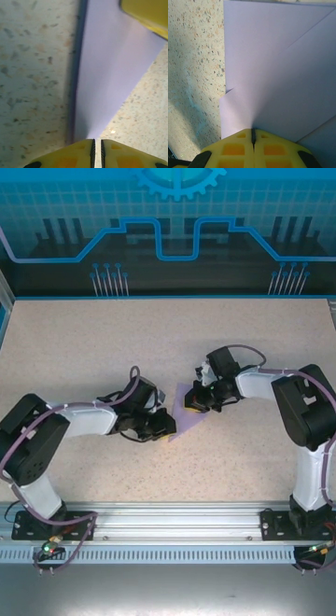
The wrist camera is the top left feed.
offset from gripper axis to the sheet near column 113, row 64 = 1.0 centimetres right, 4.3 centimetres up
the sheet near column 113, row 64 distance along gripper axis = 3.3 centimetres
